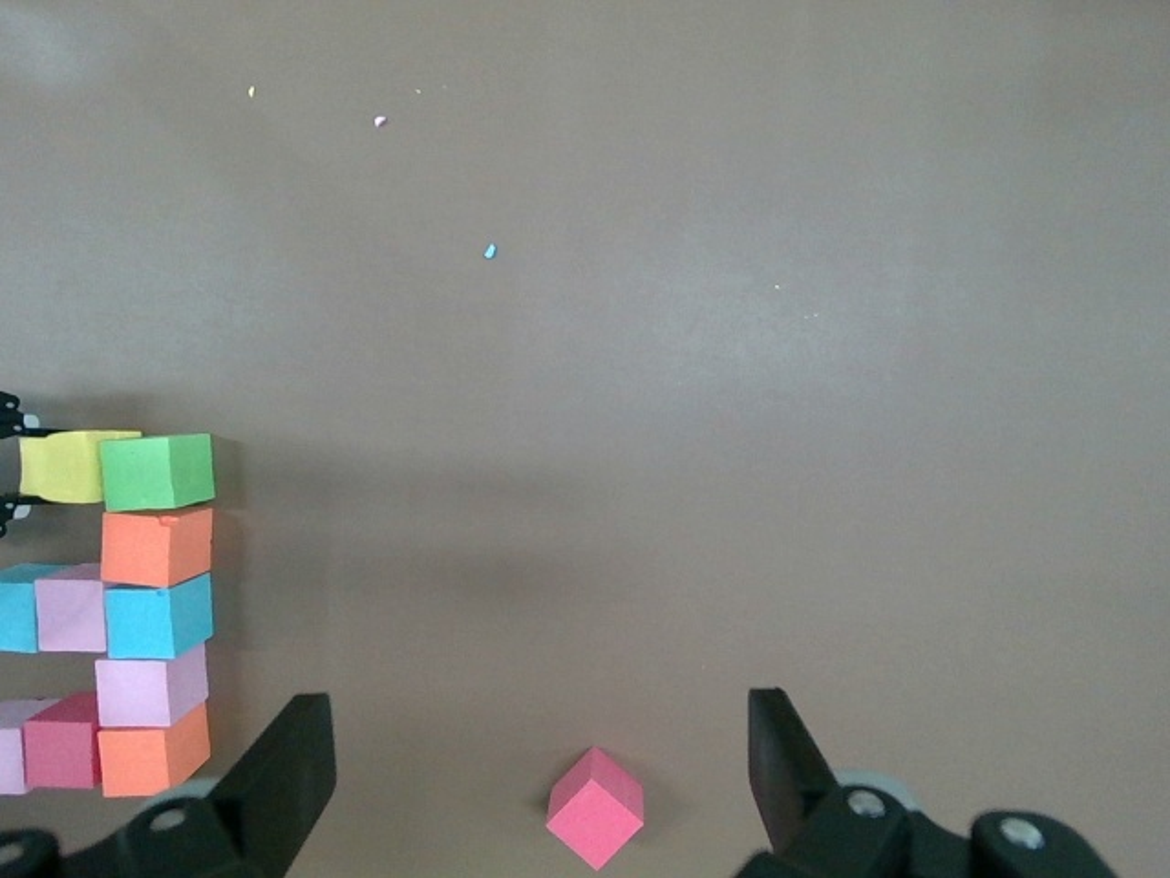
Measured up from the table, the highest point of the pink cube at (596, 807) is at 6.0 cm.
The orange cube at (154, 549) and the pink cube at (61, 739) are 19.5 cm apart.
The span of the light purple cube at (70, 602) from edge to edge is 5.8 cm.
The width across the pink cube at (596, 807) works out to 7.5 cm.
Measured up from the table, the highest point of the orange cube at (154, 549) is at 6.4 cm.
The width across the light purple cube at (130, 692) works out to 5.8 cm.
